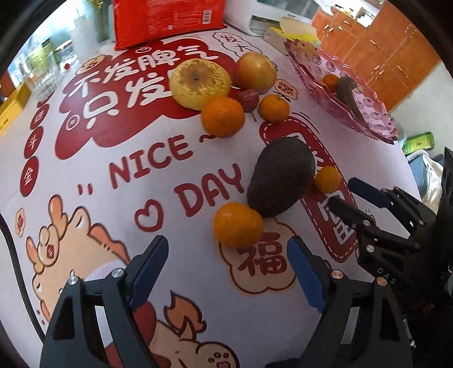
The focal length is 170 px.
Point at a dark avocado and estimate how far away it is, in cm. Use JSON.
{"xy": [282, 177], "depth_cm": 13.6}
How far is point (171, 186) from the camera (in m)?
0.163
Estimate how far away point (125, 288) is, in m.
0.064
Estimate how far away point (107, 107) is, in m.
0.179
